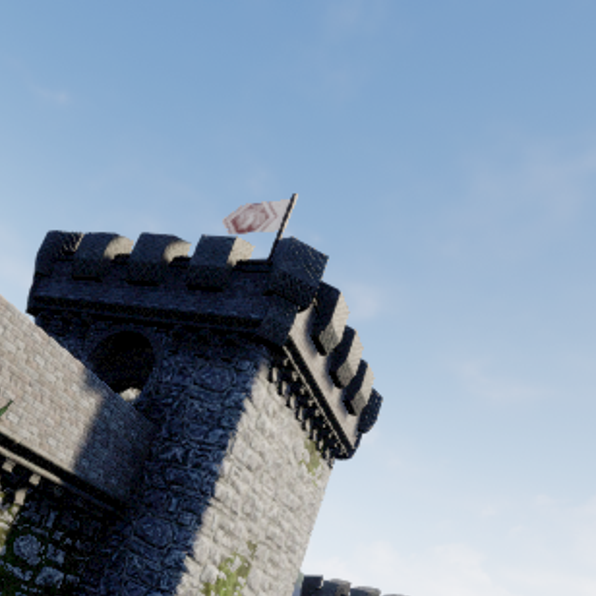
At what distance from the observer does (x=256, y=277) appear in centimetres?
1994

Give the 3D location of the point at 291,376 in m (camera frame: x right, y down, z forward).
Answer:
(-0.26, 2.58, 20.22)

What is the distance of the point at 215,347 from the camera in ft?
63.9

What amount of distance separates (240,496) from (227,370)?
12.9 ft

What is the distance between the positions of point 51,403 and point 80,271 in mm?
9020

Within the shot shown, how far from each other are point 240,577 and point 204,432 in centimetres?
534

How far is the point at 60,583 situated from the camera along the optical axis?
15.2 m

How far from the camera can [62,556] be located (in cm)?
1528

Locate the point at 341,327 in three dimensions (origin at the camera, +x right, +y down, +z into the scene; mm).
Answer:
(1370, 1140, 21976)

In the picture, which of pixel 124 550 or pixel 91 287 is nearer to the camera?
pixel 124 550

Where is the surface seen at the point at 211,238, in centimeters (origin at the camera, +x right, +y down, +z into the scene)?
(-288, -183, 2074)

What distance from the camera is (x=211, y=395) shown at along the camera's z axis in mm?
18489

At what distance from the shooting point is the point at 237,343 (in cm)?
1918

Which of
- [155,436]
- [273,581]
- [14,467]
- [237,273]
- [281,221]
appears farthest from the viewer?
[281,221]

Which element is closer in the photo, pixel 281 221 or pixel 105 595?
pixel 105 595

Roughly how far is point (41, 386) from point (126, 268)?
8219mm

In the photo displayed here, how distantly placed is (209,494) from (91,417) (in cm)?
409

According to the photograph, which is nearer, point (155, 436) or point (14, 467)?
point (14, 467)

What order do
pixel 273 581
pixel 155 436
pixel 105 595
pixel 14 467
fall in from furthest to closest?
1. pixel 273 581
2. pixel 155 436
3. pixel 105 595
4. pixel 14 467

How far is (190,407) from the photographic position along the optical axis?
18461 mm

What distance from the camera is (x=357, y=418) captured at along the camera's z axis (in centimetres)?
2684

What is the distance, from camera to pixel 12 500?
43.9 feet

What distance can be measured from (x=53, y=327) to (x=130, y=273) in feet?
12.8
